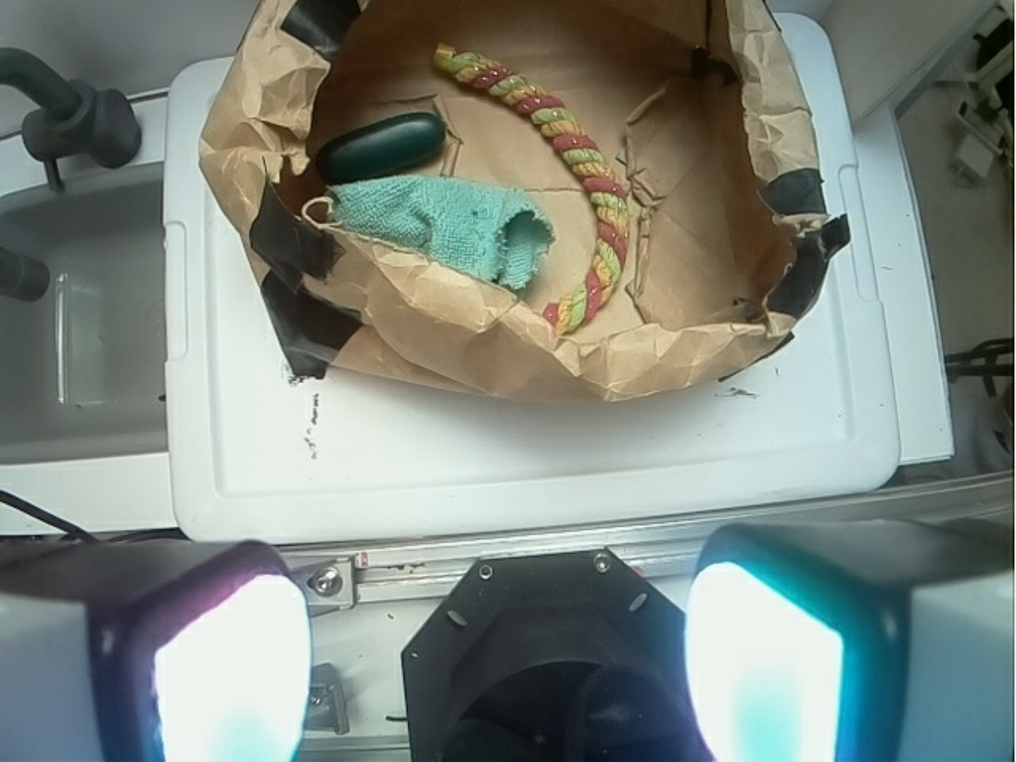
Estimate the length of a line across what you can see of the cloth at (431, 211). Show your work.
Physical span ≈ 10.2 cm
Edge pixels: (350, 183), (547, 251)
Span in pixels = √((547 − 350)² + (251 − 183)²) = 208 px
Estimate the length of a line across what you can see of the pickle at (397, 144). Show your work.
Physical span ≈ 7.4 cm
Edge pixels: (319, 171), (443, 130)
Span in pixels = √((443 − 319)² + (171 − 130)²) = 131 px
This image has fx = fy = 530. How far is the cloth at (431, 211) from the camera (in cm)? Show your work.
Distance from the camera = focal length × physical span / span in pixels = 530 × 10.2 / 208 = 26.0 cm
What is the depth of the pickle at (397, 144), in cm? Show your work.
Distance from the camera = focal length × physical span / span in pixels = 530 × 7.4 / 131 = 29.9 cm
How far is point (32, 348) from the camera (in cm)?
30.7
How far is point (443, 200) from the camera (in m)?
0.26
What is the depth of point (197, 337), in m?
0.30
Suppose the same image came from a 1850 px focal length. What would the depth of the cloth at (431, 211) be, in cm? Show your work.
Distance from the camera = focal length × physical span / span in pixels = 1850 × 10.2 / 208 = 90.7 cm
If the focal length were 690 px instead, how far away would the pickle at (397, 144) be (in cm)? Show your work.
Distance from the camera = focal length × physical span / span in pixels = 690 × 7.4 / 131 = 39.0 cm
